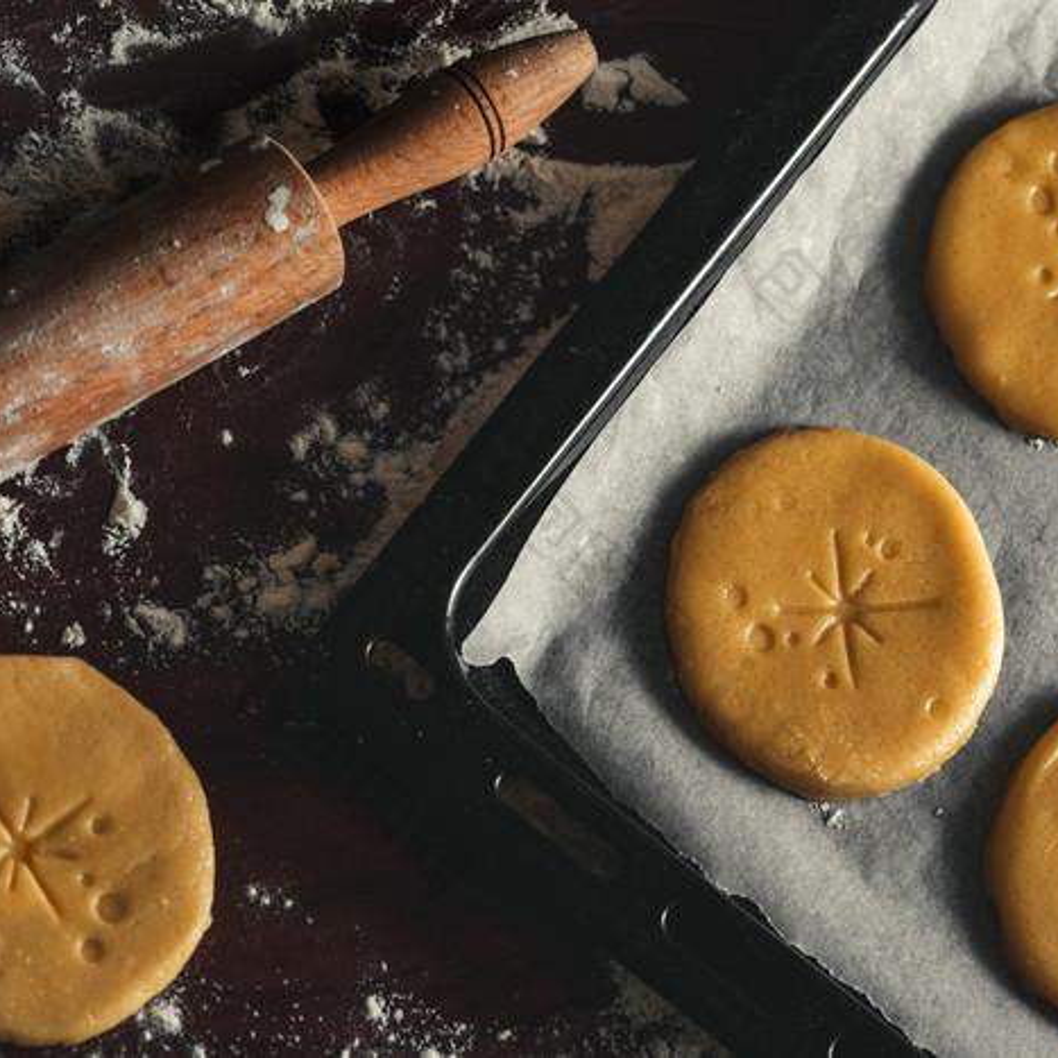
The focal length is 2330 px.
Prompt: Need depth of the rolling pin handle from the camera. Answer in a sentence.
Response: Seen from the camera, the rolling pin handle lies at a depth of 42.4 centimetres.

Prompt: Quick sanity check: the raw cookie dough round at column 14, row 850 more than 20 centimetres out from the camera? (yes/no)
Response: Yes

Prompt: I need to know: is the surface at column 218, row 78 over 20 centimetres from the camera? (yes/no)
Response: Yes

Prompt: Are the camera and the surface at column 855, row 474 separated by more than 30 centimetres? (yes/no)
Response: Yes

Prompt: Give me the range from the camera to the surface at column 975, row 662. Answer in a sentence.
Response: The camera sees the surface at column 975, row 662 at a depth of 43.7 centimetres.

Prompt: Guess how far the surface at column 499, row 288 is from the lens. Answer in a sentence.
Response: The surface at column 499, row 288 is at a depth of 45.3 centimetres.

